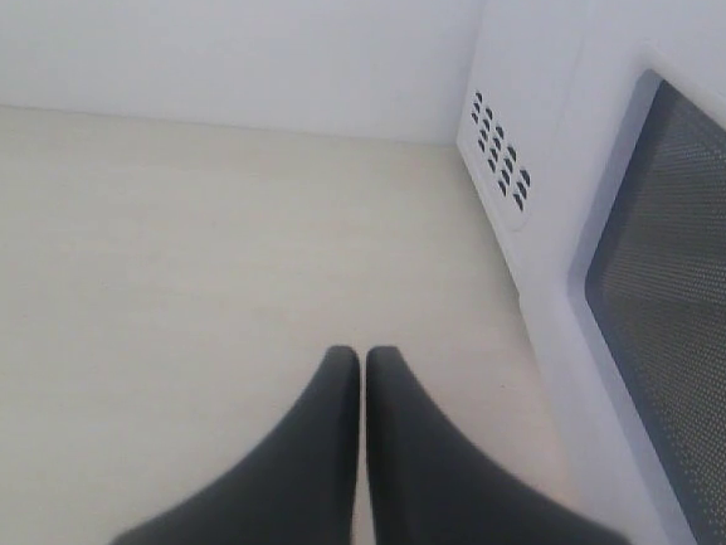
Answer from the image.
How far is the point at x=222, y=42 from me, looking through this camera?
602 millimeters.
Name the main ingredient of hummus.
Chickpeas
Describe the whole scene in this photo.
A pale, empty surface stretches across most of the view, with a plain whitish wall behind it. On the right is a white panel or casing with a group of small dark slots and a large dark grey mesh-like area. Two dark, blurry gripper fingers point up from the bottom edge.
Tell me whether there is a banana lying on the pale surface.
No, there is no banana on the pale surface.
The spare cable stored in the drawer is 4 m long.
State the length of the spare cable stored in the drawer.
The spare cable is 4 m long.
